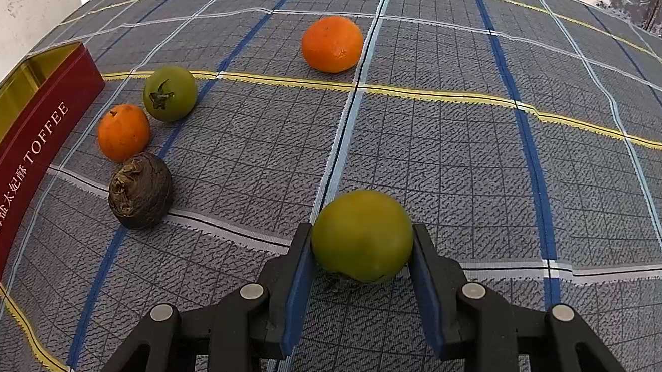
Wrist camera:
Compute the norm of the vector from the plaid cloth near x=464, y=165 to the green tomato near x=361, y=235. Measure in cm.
7.9 cm.
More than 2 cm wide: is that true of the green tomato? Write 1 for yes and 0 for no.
1
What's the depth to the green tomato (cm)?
9.8 cm.
